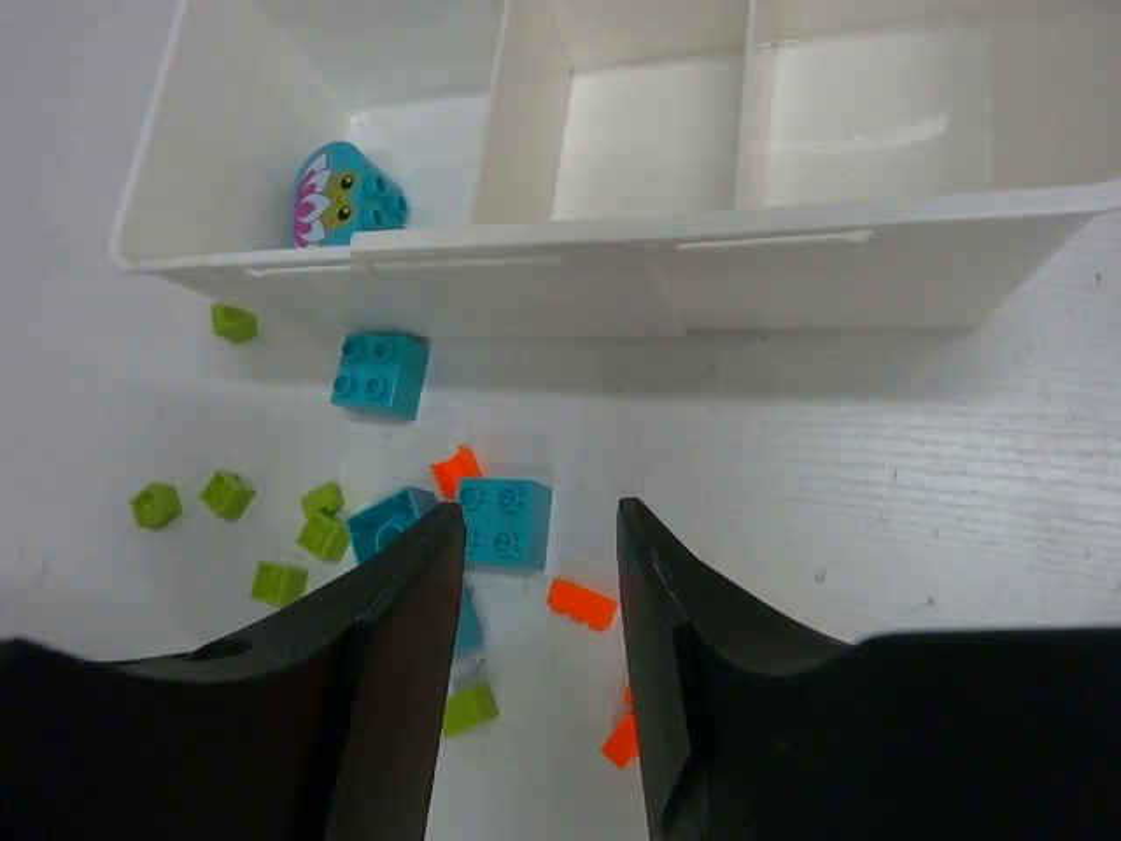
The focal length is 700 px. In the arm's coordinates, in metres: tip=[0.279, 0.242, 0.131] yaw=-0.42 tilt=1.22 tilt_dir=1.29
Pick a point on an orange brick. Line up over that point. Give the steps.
Orange brick: at (582, 605)
Going straight down, the gripper lands at: (661, 568)
Gap right in the image ≈ -0.028 m
Gap up in the image ≈ -0.011 m
Image right, in the arm's axes = (cos(yaw), sin(yaw)) = (cos(-0.42), sin(-0.42)) = (0.913, -0.408)
Image up, in the arm's axes = (-sin(yaw), cos(yaw)) = (0.408, 0.913)
Move = gap right · image right + gap up · image up = -0.028 · (0.913, -0.408) + (-0.011) · (0.408, 0.913) = (-0.030, 0.001) m
Target = tip + move = (0.279, 0.242) + (-0.030, 0.001) = (0.249, 0.243) m
Length of the move = √((-0.030)² + 0.001²) = 0.030 m
Already lined up (within 0.02 m)? 0.030 ≥ 0.02, so no
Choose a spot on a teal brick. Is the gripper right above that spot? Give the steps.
Teal brick: at (508, 521)
Going straight down, the gripper lands at: (661, 568)
Gap right in the image ≈ -0.051 m
Gap up in the image ≈ 0.018 m
Image right, in the arm's axes = (cos(yaw), sin(yaw)) = (cos(-0.42), sin(-0.42)) = (0.913, -0.408)
Image up, in the arm's axes = (-sin(yaw), cos(yaw)) = (0.408, 0.913)
Move = gap right · image right + gap up · image up = -0.051 · (0.913, -0.408) + 0.018 · (0.408, 0.913) = (-0.039, 0.037) m
Target = tip + move = (0.279, 0.242) + (-0.039, 0.037) = (0.240, 0.279) m
Length of the move = √((-0.039)² + 0.037²) = 0.054 m
Lined up (within 0.02 m)? 0.054 ≥ 0.02, so no
